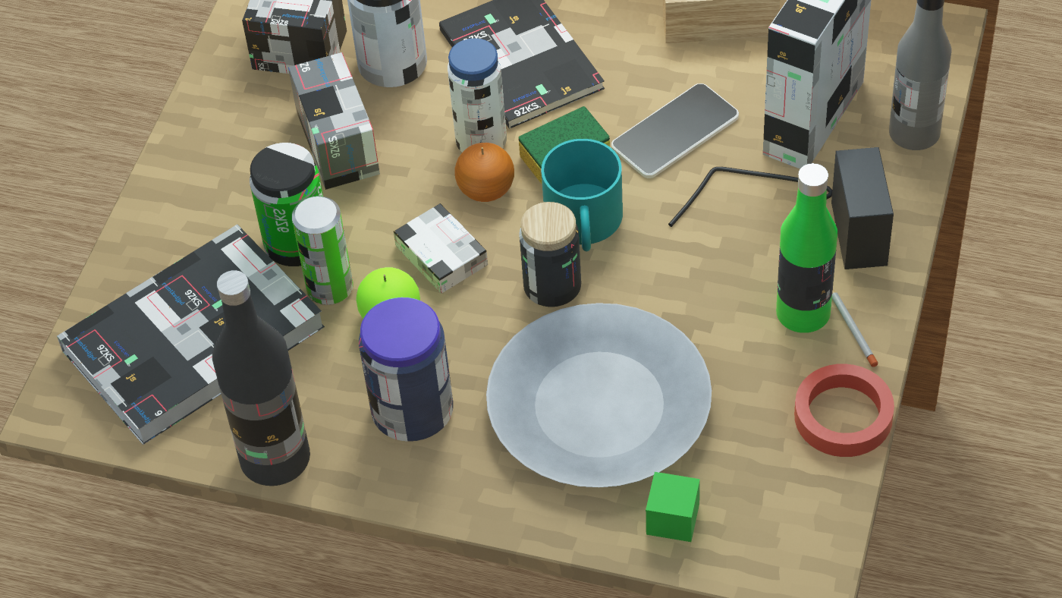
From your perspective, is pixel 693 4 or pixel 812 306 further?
pixel 693 4

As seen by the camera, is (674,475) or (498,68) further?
(498,68)

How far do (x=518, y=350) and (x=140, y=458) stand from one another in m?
0.42

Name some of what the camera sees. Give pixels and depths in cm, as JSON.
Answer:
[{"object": "pen", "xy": [854, 329], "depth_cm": 253.4}]

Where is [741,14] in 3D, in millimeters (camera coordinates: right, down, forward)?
(253, -342, 2787)

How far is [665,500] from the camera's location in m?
2.37

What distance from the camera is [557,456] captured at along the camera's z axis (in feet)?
8.04

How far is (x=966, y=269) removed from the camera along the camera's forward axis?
3.72 m

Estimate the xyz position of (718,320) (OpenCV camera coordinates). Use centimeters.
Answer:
(20.7, 2.4, 256.1)

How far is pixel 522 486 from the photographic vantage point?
2441 millimetres

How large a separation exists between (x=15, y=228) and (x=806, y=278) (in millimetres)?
1819

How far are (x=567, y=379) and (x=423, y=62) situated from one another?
495 millimetres

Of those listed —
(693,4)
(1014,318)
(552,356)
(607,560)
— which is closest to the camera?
(607,560)

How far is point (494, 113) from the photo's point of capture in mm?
2666

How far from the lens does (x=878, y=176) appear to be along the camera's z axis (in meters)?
2.56

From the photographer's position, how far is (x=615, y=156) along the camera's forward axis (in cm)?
261.0

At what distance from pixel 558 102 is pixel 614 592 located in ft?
3.01

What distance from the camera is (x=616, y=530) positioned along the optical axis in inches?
94.55
